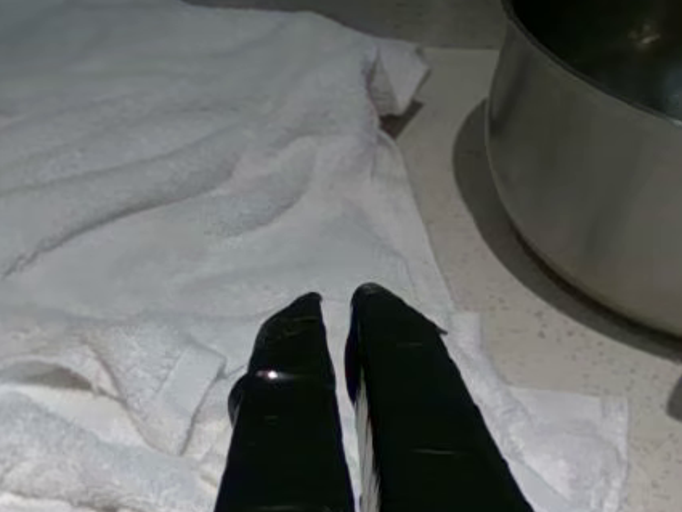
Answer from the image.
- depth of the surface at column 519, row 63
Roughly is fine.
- 45cm.
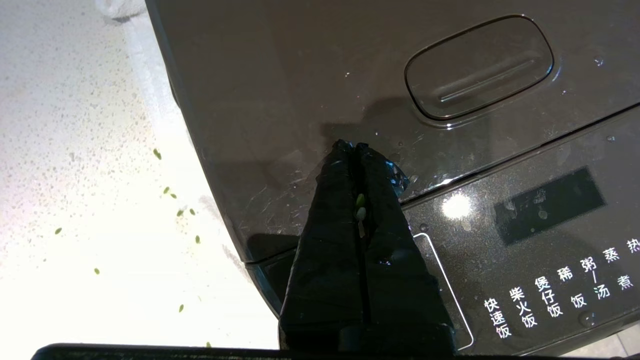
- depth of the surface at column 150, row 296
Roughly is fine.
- 32cm.
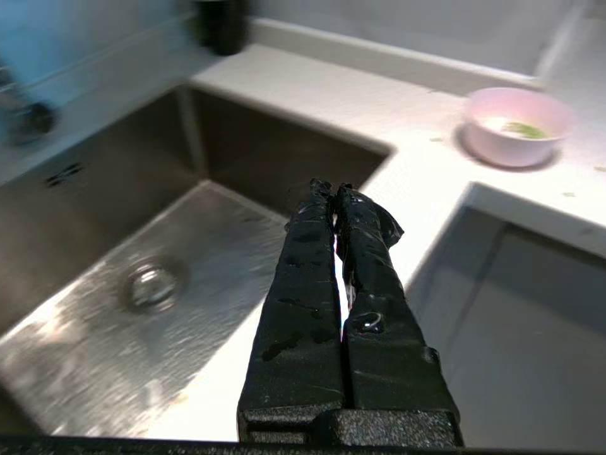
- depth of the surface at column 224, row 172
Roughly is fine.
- 79cm.
